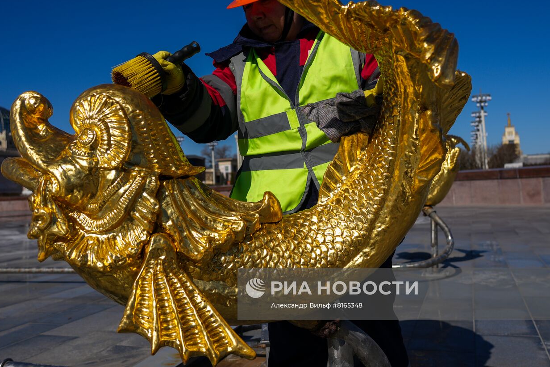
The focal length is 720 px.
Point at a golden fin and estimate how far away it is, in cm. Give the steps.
Pixel: (177, 310)
Opposite edges: (140, 270), (220, 359)
Span in pixels = √((220 - 140)² + (359 - 270)²) = 120 px
Physical span ≈ 30.5 cm
Depth = focal length · physical span / span in pixels = 720 · 30.5 / 120 = 183.0 cm
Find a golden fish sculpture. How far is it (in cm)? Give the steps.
Pixel: (208, 232)
Opposite edges: (39, 254), (467, 96)
Span in pixels = √((467 - 39)² + (254 - 96)²) = 456 px
Physical span ≈ 120.0 cm
Depth = focal length · physical span / span in pixels = 720 · 120.0 / 456 = 189.5 cm
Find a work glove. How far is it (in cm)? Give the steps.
Pixel: (170, 73)
Opposite edges: (160, 50), (178, 90)
Span in pixels = √((178 - 160)² + (90 - 50)²) = 44 px
Physical span ≈ 12.8 cm
Depth = focal length · physical span / span in pixels = 720 · 12.8 / 44 = 209.5 cm
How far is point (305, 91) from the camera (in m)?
2.29
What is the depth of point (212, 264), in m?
1.90
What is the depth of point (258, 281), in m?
1.92
